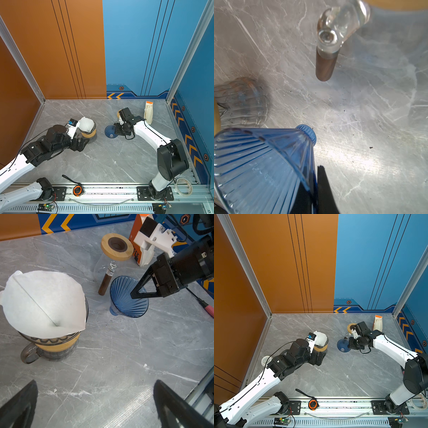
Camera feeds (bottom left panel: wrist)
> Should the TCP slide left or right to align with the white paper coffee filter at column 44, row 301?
left
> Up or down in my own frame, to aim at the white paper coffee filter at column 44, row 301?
up
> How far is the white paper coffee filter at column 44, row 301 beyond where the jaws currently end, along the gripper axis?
13.0 cm
